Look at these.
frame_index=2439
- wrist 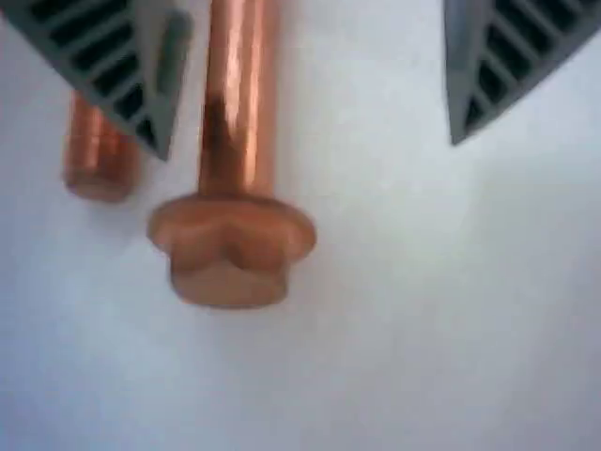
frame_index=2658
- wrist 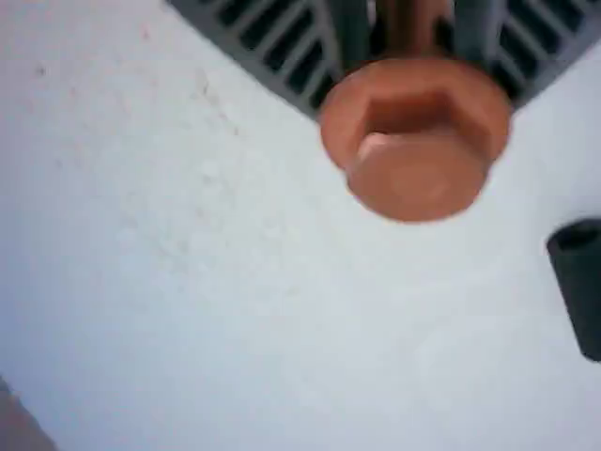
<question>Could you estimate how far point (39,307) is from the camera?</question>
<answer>about 18.3 centimetres</answer>
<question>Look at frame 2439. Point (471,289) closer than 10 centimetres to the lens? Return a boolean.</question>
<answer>false</answer>
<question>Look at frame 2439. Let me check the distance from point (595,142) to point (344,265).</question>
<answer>about 8.1 centimetres</answer>
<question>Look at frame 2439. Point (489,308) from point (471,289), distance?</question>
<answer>about 1.0 centimetres</answer>
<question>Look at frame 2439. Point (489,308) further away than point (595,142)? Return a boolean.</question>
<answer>true</answer>
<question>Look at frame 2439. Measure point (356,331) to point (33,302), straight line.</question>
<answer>about 10.5 centimetres</answer>
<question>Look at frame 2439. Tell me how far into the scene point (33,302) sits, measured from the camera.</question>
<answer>about 13.6 centimetres</answer>
